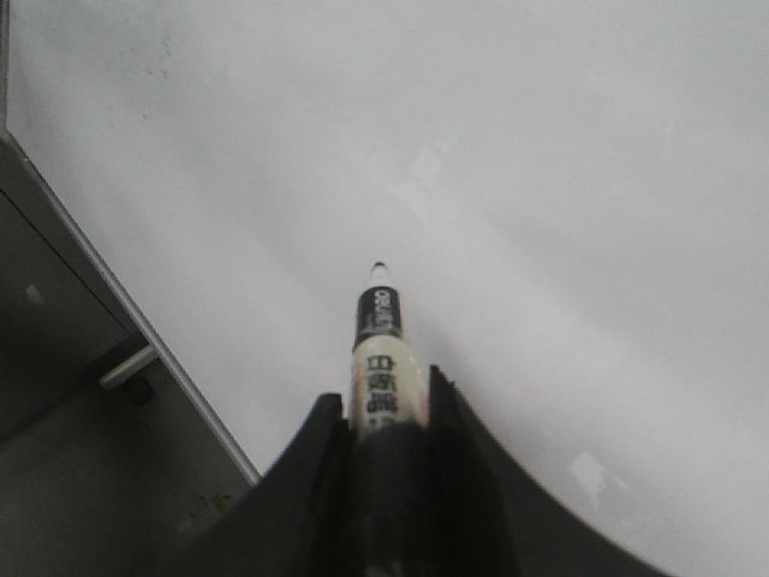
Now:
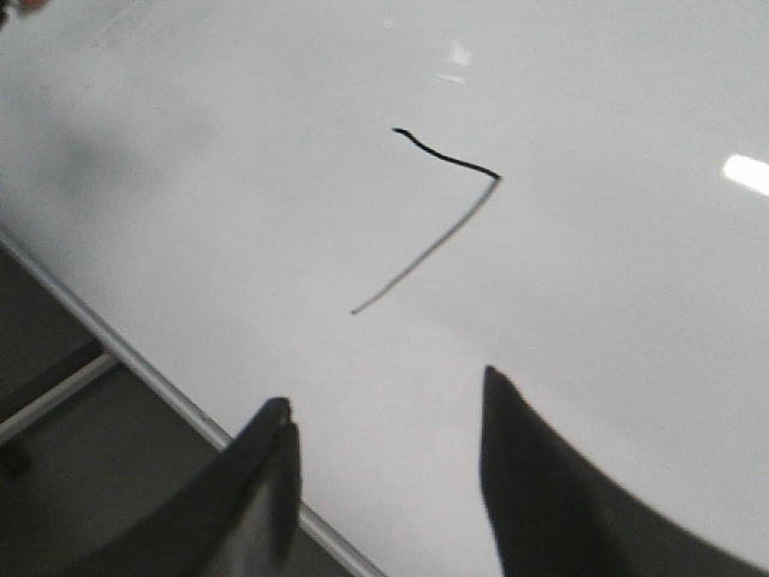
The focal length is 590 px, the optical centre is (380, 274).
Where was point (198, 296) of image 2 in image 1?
[257, 370]
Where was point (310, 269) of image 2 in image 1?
hidden
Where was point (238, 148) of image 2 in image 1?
[293, 227]
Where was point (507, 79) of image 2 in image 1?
[627, 235]
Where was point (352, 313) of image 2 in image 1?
hidden
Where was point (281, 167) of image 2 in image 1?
[338, 263]
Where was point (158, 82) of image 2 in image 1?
[212, 129]
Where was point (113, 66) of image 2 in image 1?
[170, 100]
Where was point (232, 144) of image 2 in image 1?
[287, 221]
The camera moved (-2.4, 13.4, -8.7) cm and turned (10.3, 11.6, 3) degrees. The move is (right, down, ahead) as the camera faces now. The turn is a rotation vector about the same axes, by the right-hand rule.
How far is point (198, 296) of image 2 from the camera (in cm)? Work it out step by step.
Same point in image 1: (257, 370)
Lens distortion: small
Corrected for the turn = (257, 370) rotated by (-10.3, -11.6, -3) degrees = (124, 505)
Disparity in y = 505 - 296 = 209 px
Pixels from centre = 505 - 274 = 231 px
Depth = (focal length * move down - pixels from centre * move ahead) / disparity = (590 * 13.4 - 231 * (-8.7)) / 209 = (7906 - (-2009.7)) / 209 = 9915.7 / 209 = 47.4 cm
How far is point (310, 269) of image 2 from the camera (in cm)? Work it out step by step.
Same point in image 1: hidden, so can't triangulate
Estimated depth: about 41.5 cm
